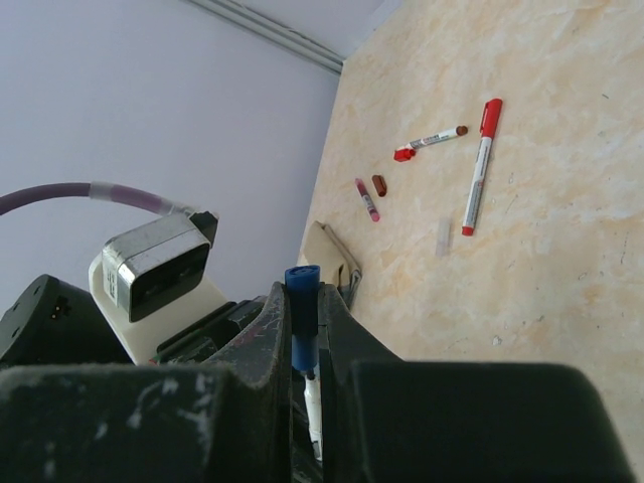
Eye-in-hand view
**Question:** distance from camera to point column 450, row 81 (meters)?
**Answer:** 0.48 meters.

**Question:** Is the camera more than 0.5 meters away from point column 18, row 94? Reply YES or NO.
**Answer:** YES.

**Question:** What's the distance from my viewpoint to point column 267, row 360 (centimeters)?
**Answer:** 8 centimeters.

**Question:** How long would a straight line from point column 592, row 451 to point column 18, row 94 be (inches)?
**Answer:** 35 inches.

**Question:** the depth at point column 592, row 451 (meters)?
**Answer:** 0.03 meters.

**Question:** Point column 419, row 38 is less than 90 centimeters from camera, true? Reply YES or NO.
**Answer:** YES.

